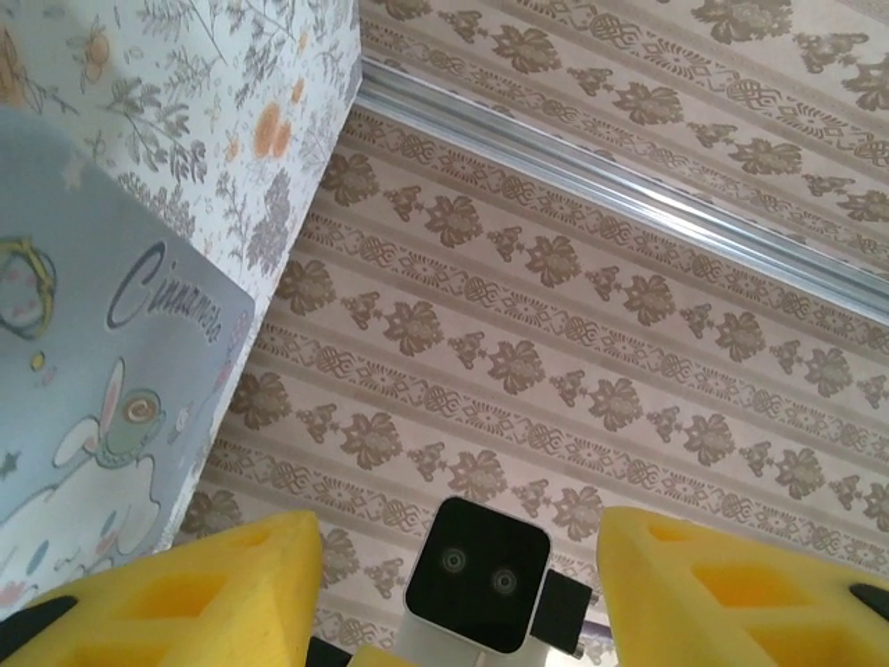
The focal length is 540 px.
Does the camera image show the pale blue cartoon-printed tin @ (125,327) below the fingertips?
No.
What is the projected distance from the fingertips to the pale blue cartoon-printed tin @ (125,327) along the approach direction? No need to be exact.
42mm.
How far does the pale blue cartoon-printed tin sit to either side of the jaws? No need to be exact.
76mm left to line up with the pale blue cartoon-printed tin.
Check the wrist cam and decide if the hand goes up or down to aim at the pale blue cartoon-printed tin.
Up in the wrist-cam view.
